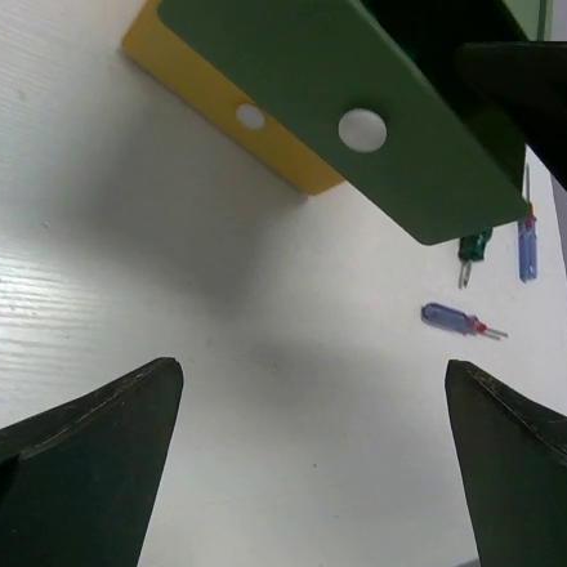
How far into the scene is the green drawer at <315, 61>, counting from the camera? Looking through the camera, the green drawer at <315, 61> is about 205 millimetres away.
What would you say the width of the white knob at <362, 129> is? The real-world width of the white knob at <362, 129> is close to 22 millimetres.
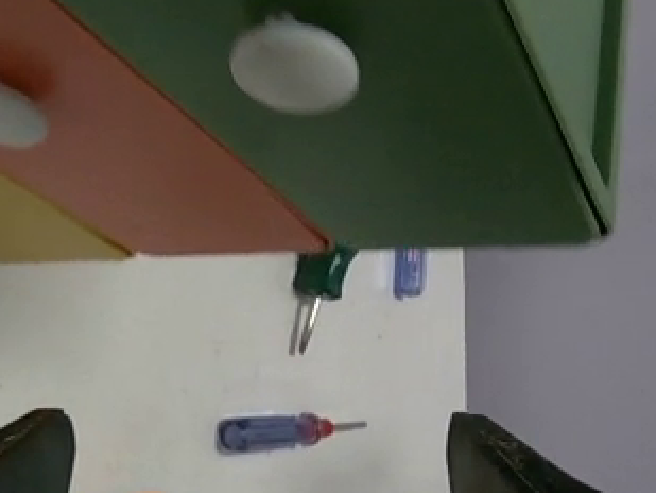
How far into the scene is the white knob at <289, 64>, counting from the camera? Looking through the camera, the white knob at <289, 64> is about 140 millimetres away.
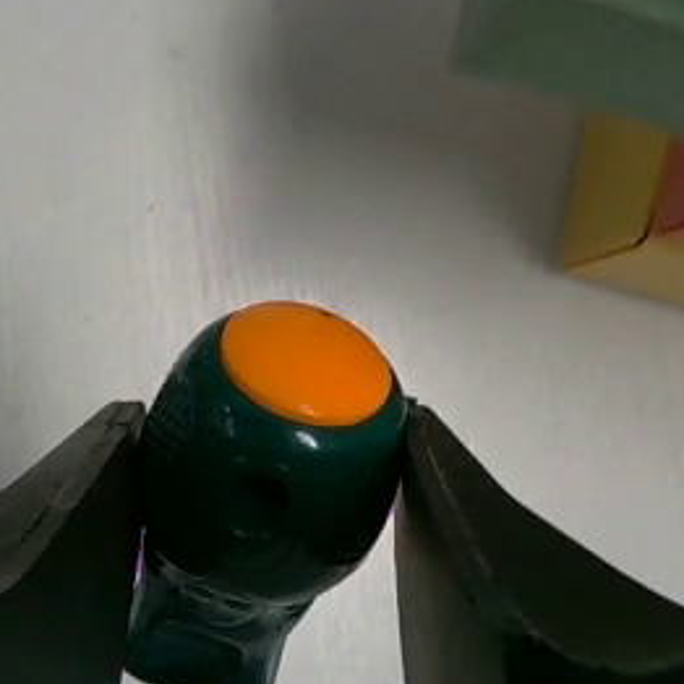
How far into the scene is the stubby dark-green screwdriver at <270, 455>, counting from the camera? Looking through the camera, the stubby dark-green screwdriver at <270, 455> is about 122 millimetres away.
